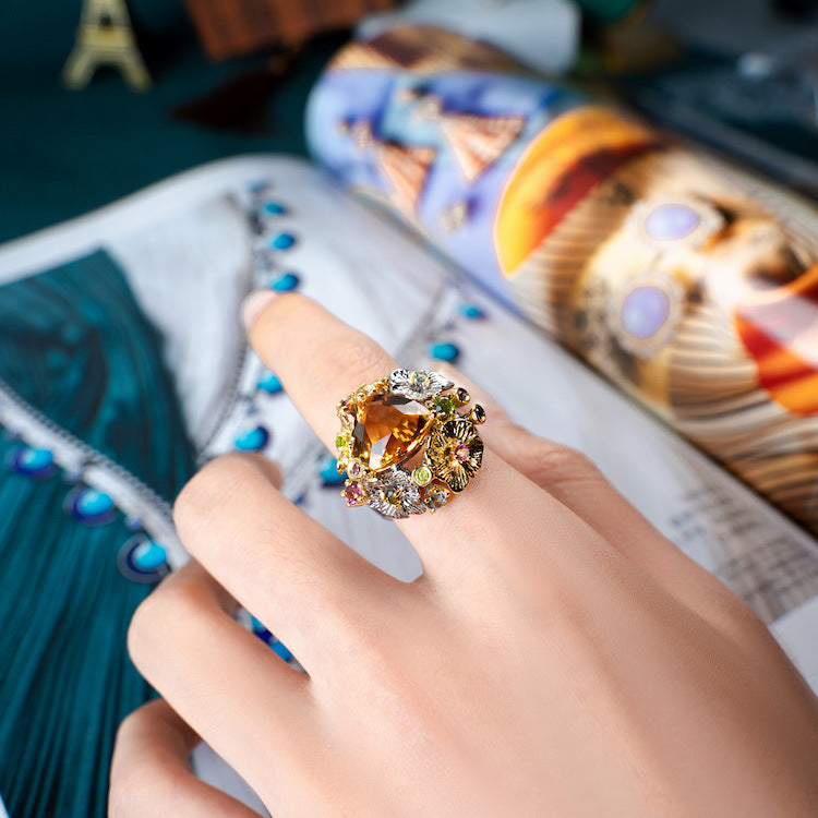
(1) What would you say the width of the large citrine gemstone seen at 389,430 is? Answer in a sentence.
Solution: A grasp on the large citrine gemstone seen at 389,430 requires a jaw opening of about 1.4 cm.
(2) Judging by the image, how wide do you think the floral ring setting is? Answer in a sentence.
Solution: The floral ring setting is approximately 2.6 cm in width.
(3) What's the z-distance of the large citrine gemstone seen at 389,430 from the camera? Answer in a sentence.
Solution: Judging by eye, the large citrine gemstone seen at 389,430 is 16.6 cm from the camera.
